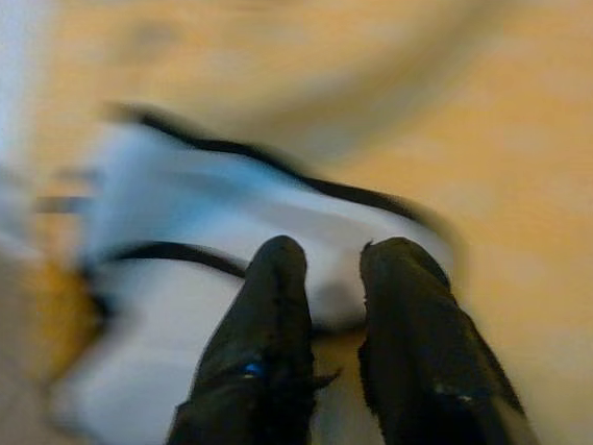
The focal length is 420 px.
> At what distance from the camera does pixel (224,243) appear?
From the lens, pixel (224,243) is about 13.9 cm away.
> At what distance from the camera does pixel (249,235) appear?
From the lens, pixel (249,235) is about 13.9 cm away.
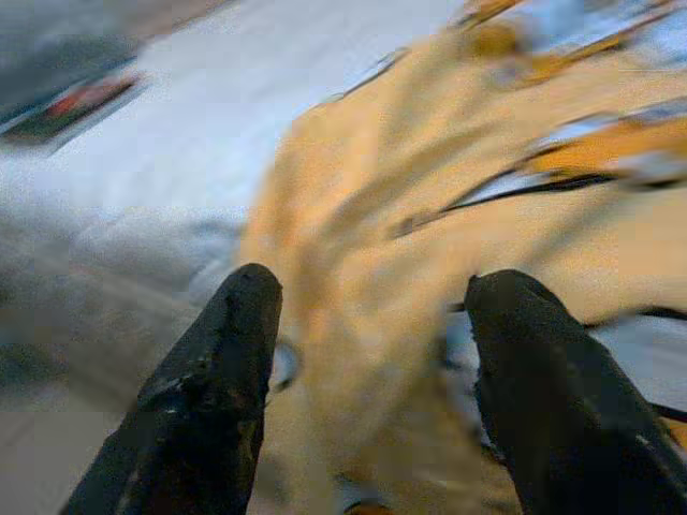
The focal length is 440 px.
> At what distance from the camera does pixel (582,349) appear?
From the lens, pixel (582,349) is about 6.8 cm away.
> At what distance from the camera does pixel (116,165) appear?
From the lens, pixel (116,165) is about 53.7 cm away.
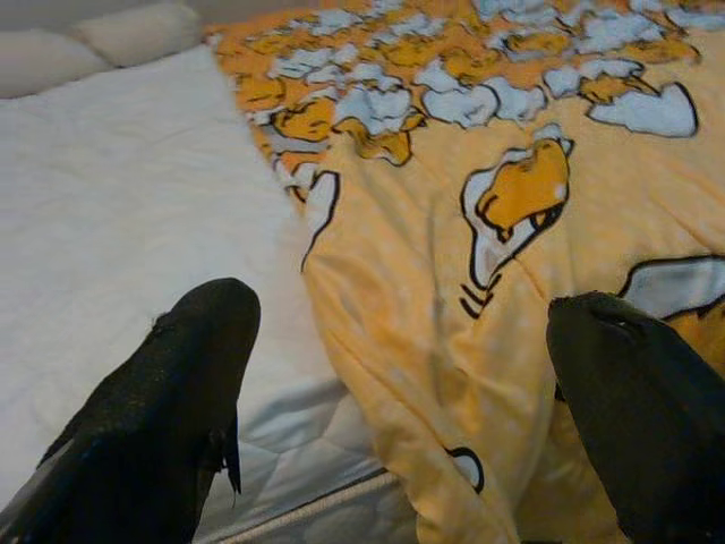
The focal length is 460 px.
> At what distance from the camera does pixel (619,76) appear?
From the lens, pixel (619,76) is about 64.7 cm away.
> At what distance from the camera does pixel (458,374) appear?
From the lens, pixel (458,374) is about 35.8 cm away.
